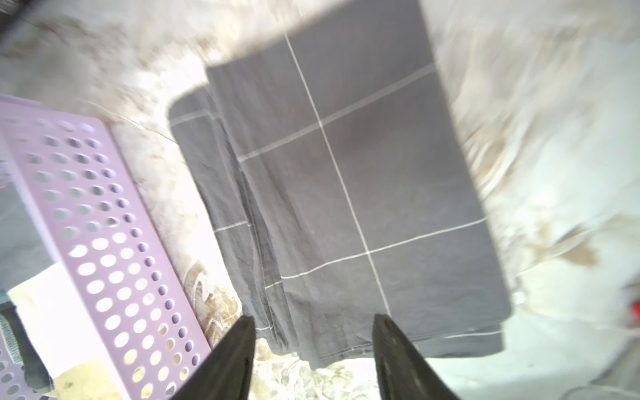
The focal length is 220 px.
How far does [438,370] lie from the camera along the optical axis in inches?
7.45

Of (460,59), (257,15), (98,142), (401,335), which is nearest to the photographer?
(401,335)

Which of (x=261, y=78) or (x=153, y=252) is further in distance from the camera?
(x=153, y=252)

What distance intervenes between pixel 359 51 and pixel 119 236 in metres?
0.25

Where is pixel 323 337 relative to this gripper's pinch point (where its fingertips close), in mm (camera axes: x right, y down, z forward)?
(7, 69, 115)

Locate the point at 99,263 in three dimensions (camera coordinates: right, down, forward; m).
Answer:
(-0.175, 0.048, 0.182)

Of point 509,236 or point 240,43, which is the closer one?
point 509,236

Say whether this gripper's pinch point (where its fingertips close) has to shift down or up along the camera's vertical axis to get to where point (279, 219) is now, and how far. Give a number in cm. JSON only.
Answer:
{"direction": "up", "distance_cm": 3.4}

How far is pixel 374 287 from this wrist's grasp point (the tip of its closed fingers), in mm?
106

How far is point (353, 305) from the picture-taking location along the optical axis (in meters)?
0.20

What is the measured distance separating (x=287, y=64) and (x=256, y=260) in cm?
16.1

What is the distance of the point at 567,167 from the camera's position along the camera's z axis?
0.15 m

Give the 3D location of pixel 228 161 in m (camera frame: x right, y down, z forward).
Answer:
(-0.079, -0.032, 0.203)

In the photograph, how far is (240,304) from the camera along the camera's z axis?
0.23m

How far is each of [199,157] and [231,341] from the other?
0.18 meters

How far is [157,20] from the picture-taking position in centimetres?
20.1

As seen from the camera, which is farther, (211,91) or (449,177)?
(211,91)

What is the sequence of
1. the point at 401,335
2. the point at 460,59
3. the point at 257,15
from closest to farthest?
the point at 401,335 → the point at 460,59 → the point at 257,15

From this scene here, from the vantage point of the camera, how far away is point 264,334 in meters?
0.23

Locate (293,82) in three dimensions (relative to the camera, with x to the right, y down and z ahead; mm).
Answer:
(-17, -86, 177)

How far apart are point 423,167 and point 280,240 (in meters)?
0.13

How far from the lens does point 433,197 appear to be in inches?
6.60

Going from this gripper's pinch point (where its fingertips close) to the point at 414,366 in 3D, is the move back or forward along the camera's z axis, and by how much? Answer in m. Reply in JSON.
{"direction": "back", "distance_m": 0.029}

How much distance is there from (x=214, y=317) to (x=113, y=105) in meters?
0.23

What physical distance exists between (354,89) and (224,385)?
172 mm

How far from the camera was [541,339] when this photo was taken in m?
0.17

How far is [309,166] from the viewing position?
0.18 meters
